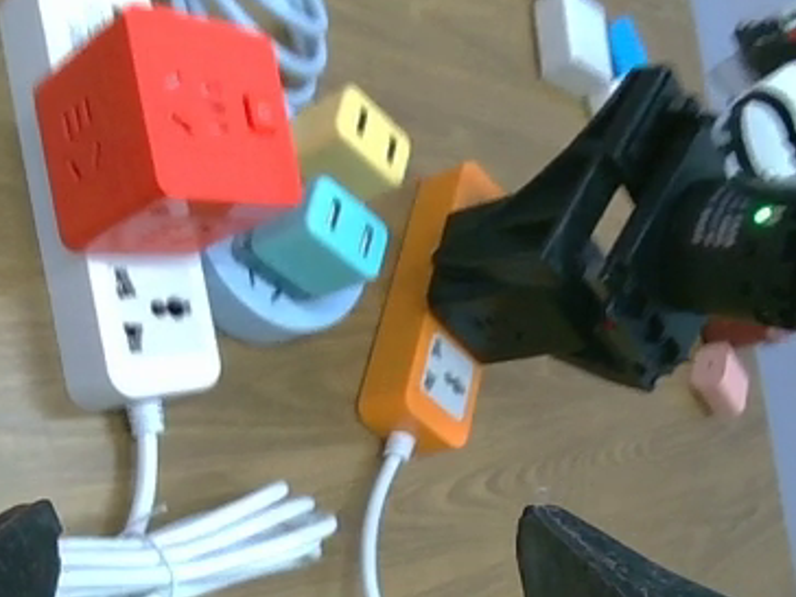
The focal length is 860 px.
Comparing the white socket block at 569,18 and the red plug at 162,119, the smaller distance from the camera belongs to the red plug.
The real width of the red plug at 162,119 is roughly 8.1 cm.
